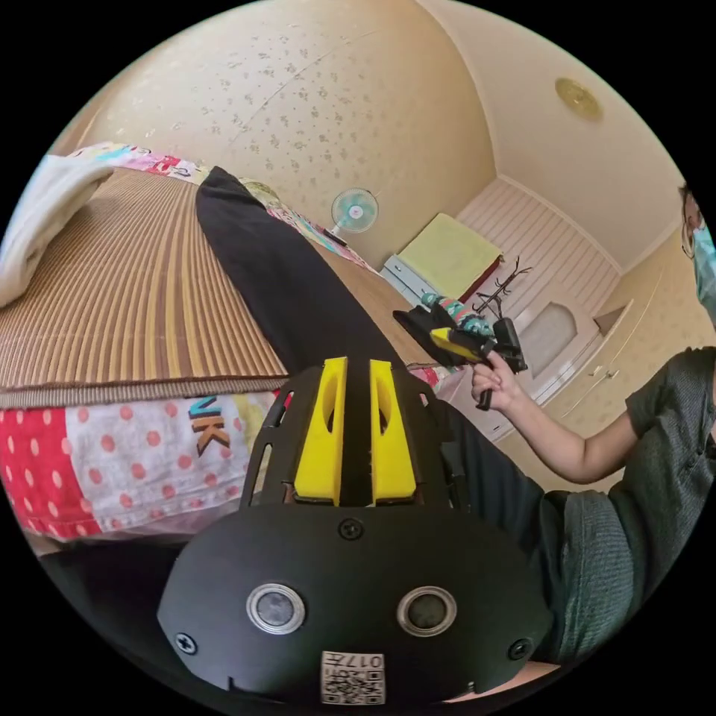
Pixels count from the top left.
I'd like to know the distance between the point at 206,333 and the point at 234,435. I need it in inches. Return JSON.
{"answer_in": 3.8}
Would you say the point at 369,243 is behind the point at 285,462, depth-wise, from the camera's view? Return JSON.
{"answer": true}
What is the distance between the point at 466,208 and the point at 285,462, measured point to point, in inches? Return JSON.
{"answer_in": 140.5}
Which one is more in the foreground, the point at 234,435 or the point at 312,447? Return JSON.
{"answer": "point at 312,447"}
